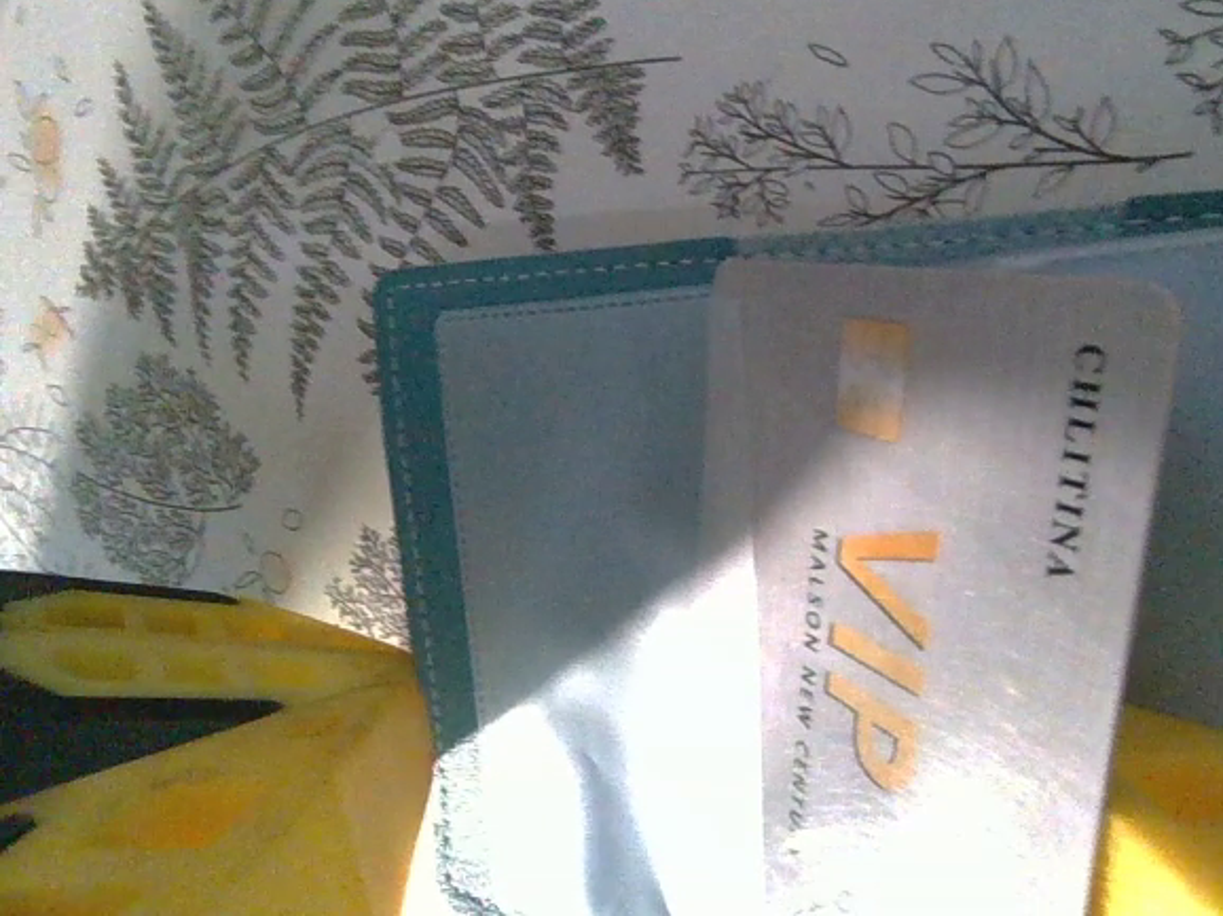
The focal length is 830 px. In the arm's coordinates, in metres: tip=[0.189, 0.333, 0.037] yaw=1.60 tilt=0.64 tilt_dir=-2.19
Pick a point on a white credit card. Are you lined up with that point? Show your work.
White credit card: pixel (938, 472)
Going straight down, the gripper lands at: (730, 693)
Gap right in the image ≈ 0.029 m
Gap up in the image ≈ 0.031 m
Image right, in the arm's axes = (cos(yaw), sin(yaw)) = (cos(1.60), sin(1.60)) = (-0.029, 1.000)
Image up, in the arm's axes = (-sin(yaw), cos(yaw)) = (-1.000, -0.029)
Move = gap right × image right + gap up × image up = 0.029 × (-0.029, 1.000) + 0.031 × (-1.000, -0.029) = (-0.032, 0.028) m
Target = tip + move = (0.189, 0.333) + (-0.032, 0.028) = (0.157, 0.361) m
Length of the move = √((-0.032)² + 0.028²) = 0.043 m
Lined up (within 0.02 m)? 0.043 ≥ 0.02, so no
